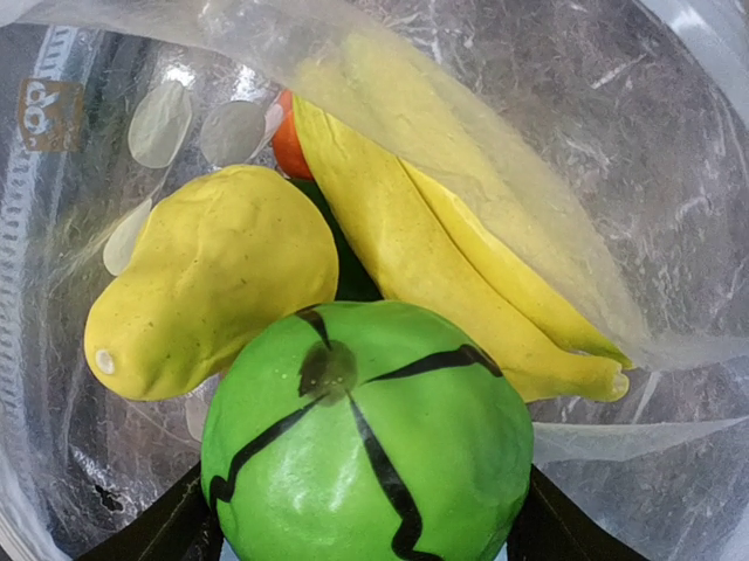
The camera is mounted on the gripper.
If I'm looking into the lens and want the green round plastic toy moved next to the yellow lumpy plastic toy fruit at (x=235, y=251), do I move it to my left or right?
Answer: Right
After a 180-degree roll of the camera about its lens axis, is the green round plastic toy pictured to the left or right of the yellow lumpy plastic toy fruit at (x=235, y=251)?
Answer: Left
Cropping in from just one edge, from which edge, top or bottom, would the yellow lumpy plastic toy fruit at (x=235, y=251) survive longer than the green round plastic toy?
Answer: Bottom
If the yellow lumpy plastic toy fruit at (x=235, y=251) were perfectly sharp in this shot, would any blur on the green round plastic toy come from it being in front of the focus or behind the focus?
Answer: In front of the focus
